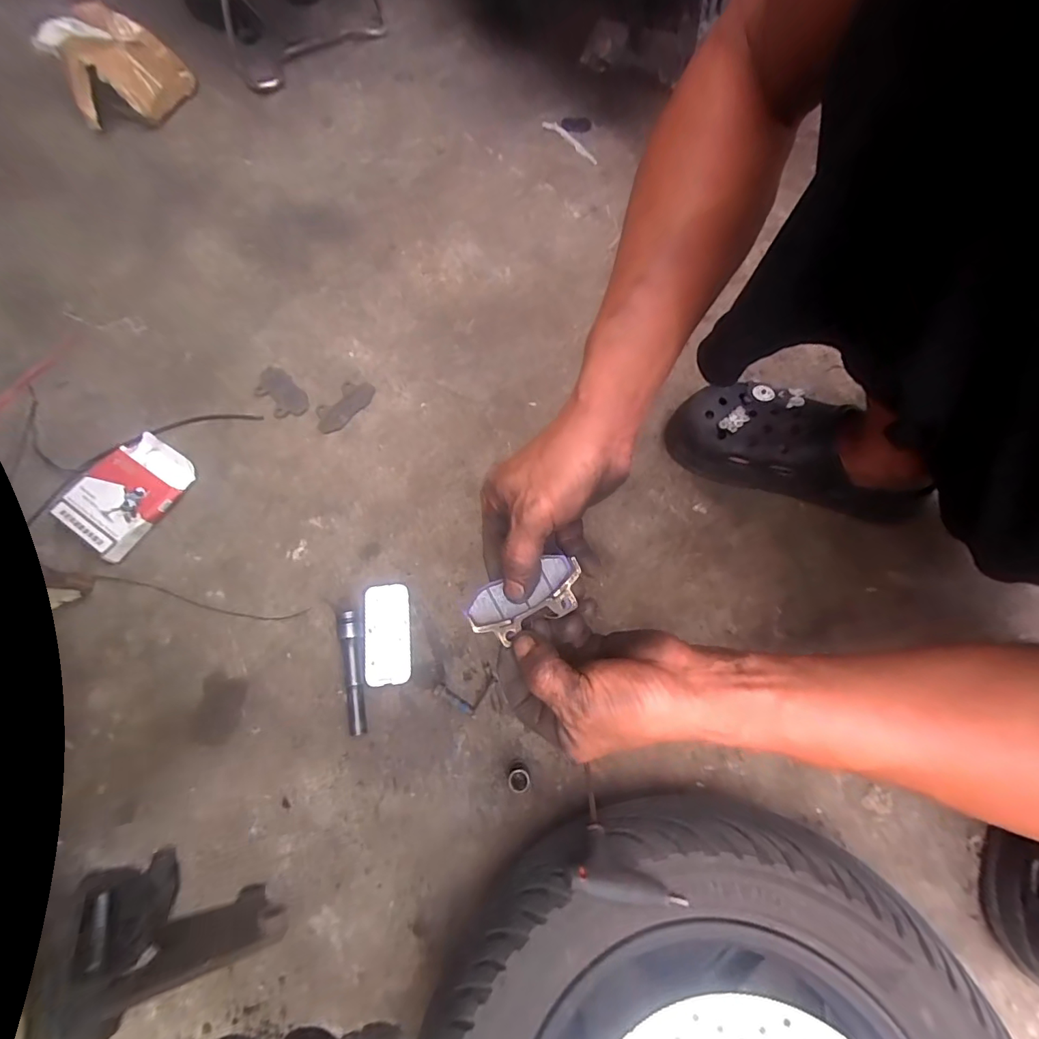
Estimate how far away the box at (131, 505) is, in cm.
49.9
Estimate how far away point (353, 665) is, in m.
0.43
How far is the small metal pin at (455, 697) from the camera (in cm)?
43.1
